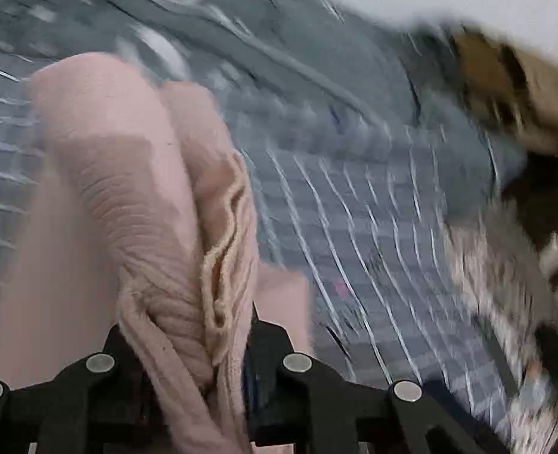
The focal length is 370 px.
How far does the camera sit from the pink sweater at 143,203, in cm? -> The camera is 9.8 cm from the pink sweater at 143,203.
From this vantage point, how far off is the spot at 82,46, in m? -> 0.365 m.
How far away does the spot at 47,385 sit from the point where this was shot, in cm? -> Roughly 6.4 cm.
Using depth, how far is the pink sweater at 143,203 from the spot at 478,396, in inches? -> My estimate is 17.1 in.
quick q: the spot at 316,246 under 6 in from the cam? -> no
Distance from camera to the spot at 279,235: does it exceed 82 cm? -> no
